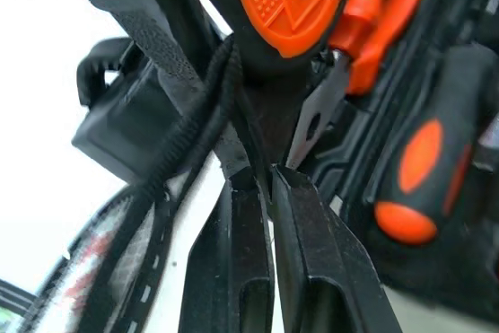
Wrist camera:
Q1. is the orange-and-black-handled screwdriver at x=423, y=180 too wide for a gripper opening of 55mm?
A1. No.

Q2. The black tool case at x=450, y=271 remains still. In the picture, must the orange-and-black-handled screwdriver at x=423, y=180 travel down or up to get to it?
A2. Down.

Q3. which way should the black tool case at x=450, y=271 move sideways to be horizontally centered in the image? one word please.
A3. Left.

